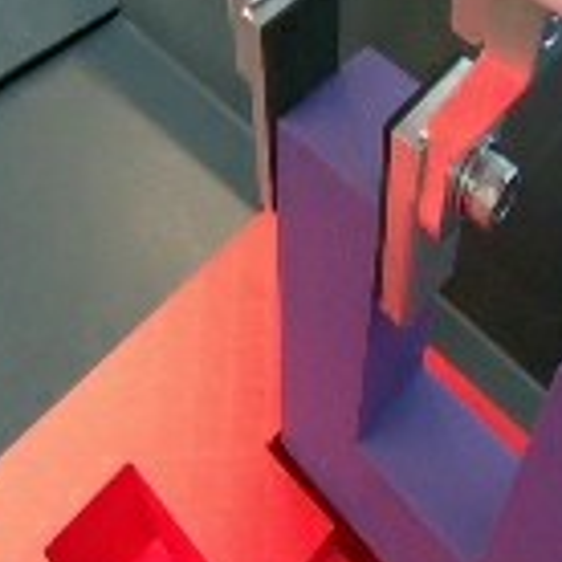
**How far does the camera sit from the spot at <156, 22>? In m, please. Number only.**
0.42

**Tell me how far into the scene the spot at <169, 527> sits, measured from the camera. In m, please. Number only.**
0.22

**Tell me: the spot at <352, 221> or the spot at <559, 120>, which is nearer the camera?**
spot at <352, 221>

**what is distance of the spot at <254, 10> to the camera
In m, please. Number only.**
0.13

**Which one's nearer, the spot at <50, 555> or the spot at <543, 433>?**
spot at <543, 433>

